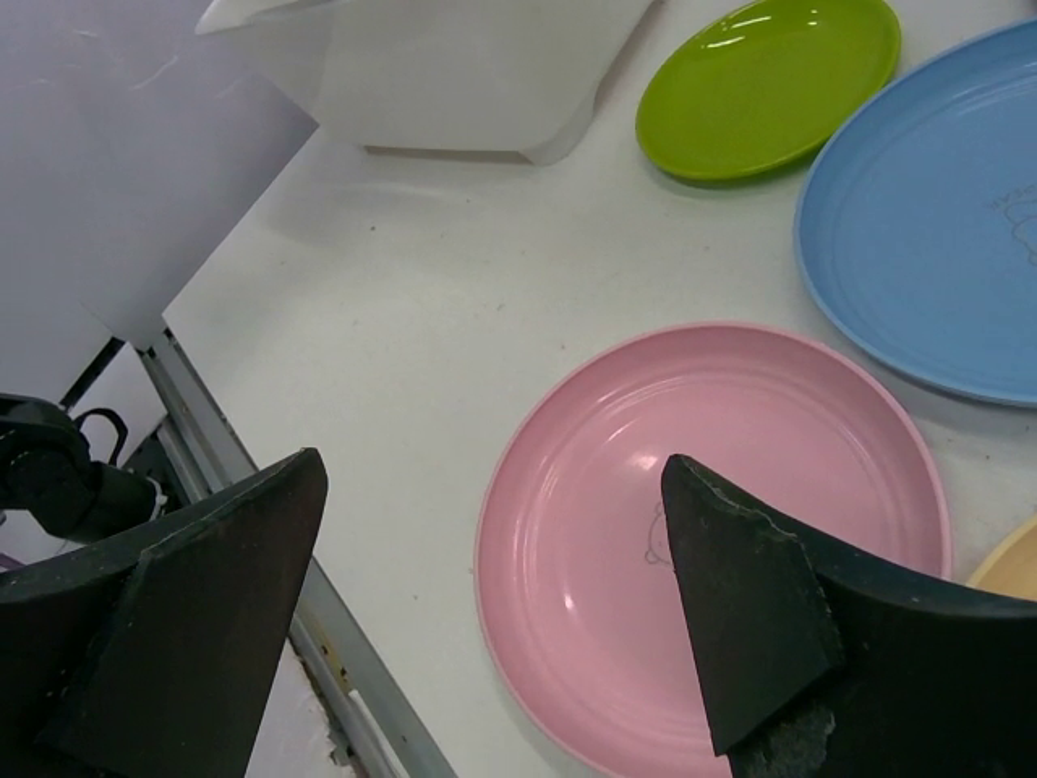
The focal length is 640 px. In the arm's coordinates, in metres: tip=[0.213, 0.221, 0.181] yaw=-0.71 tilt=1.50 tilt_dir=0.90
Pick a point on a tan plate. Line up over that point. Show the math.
Tan plate: at (1007, 571)
Going straight down, the gripper lands at: (699, 629)
Gap right in the image ≈ 0.108 m
Gap up in the image ≈ 0.000 m
Image right, in the arm's axes = (cos(yaw), sin(yaw)) = (cos(-0.71), sin(-0.71)) = (0.758, -0.652)
Image up, in the arm's axes = (-sin(yaw), cos(yaw)) = (0.652, 0.758)
Move = gap right · image right + gap up · image up = 0.108 · (0.758, -0.652) + 0.000 · (0.652, 0.758) = (0.082, -0.070) m
Target = tip + move = (0.213, 0.221) + (0.082, -0.070) = (0.295, 0.151) m
Distance to move = √(0.082² + (-0.070)²) = 0.108 m
Lined up before moving (within 0.02 m)? 0.108 ≥ 0.02, so no
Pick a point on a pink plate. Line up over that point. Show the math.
Pink plate: at (580, 616)
Going straight down, the gripper lands at: (699, 629)
Gap right in the image ≈ -0.052 m
Gap up in the image ≈ 0.012 m
Image right, in the arm's axes = (cos(yaw), sin(yaw)) = (cos(-0.71), sin(-0.71)) = (0.758, -0.652)
Image up, in the arm's axes = (-sin(yaw), cos(yaw)) = (0.652, 0.758)
Move = gap right · image right + gap up · image up = -0.052 · (0.758, -0.652) + 0.012 · (0.652, 0.758) = (-0.032, 0.043) m
Target = tip + move = (0.213, 0.221) + (-0.032, 0.043) = (0.181, 0.264) m
Distance to move = √((-0.032)² + 0.043²) = 0.054 m
Lined up before moving (within 0.02 m)? 0.054 ≥ 0.02, so no
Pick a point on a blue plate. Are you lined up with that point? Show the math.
Blue plate: at (916, 218)
Going straight down, the gripper lands at: (699, 629)
Gap right in the image ≈ 0.135 m
Gap up in the image ≈ 0.168 m
Image right, in the arm's axes = (cos(yaw), sin(yaw)) = (cos(-0.71), sin(-0.71)) = (0.758, -0.652)
Image up, in the arm's axes = (-sin(yaw), cos(yaw)) = (0.652, 0.758)
Move = gap right · image right + gap up · image up = 0.135 · (0.758, -0.652) + 0.168 · (0.652, 0.758) = (0.212, 0.039) m
Target = tip + move = (0.213, 0.221) + (0.212, 0.039) = (0.425, 0.260) m
Distance to move = √(0.212² + 0.039²) = 0.216 m
Lined up (within 0.02 m)? 0.216 ≥ 0.02, so no
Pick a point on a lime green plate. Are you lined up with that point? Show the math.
Lime green plate: at (762, 88)
Going straight down, the gripper lands at: (699, 629)
Gap right in the image ≈ 0.095 m
Gap up in the image ≈ 0.304 m
Image right, in the arm's axes = (cos(yaw), sin(yaw)) = (cos(-0.71), sin(-0.71)) = (0.758, -0.652)
Image up, in the arm's axes = (-sin(yaw), cos(yaw)) = (0.652, 0.758)
Move = gap right · image right + gap up · image up = 0.095 · (0.758, -0.652) + 0.304 · (0.652, 0.758) = (0.270, 0.168) m
Target = tip + move = (0.213, 0.221) + (0.270, 0.168) = (0.483, 0.389) m
Distance to move = √(0.270² + 0.168²) = 0.318 m
Lined up (within 0.02 m)? 0.318 ≥ 0.02, so no
